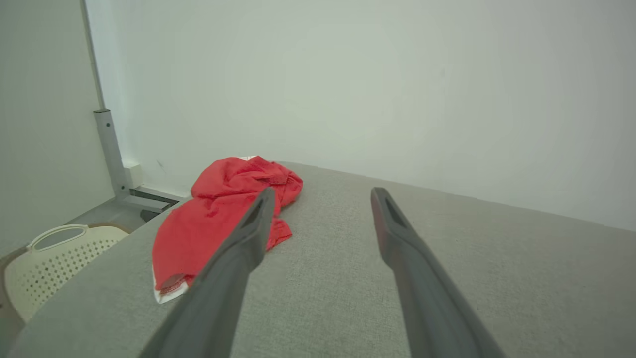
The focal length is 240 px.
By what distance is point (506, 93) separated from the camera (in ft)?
1.802

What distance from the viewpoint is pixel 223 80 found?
68.0 centimetres

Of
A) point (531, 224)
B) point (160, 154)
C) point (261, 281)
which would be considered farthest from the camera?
point (160, 154)

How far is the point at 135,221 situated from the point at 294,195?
0.799m

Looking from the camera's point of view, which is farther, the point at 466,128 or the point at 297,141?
the point at 297,141

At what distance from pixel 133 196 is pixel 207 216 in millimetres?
767

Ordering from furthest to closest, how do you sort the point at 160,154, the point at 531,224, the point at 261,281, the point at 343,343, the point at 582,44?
1. the point at 160,154
2. the point at 582,44
3. the point at 531,224
4. the point at 261,281
5. the point at 343,343

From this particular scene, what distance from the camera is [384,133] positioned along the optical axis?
2.108 feet

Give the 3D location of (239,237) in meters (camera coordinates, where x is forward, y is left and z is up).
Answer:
(0.076, 0.025, -0.016)

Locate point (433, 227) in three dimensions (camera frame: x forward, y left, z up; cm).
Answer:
(35.3, -16.8, -5.8)

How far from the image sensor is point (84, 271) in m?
0.258

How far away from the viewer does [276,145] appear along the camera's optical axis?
72.2 cm

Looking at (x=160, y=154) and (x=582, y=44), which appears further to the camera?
(x=160, y=154)

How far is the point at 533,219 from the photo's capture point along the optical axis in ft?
1.373

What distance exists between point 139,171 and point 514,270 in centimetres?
109.2

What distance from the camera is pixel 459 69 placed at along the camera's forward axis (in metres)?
0.553

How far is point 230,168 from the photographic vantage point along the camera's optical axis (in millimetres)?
371

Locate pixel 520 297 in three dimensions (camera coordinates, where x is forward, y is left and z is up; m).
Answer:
(0.253, -0.221, -0.121)

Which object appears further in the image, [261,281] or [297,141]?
[297,141]

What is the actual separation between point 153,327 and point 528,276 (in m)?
0.410

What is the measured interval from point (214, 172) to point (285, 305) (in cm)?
21.8

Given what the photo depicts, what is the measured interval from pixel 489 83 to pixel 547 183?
0.309 metres

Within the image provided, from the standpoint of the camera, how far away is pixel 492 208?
1.450 ft
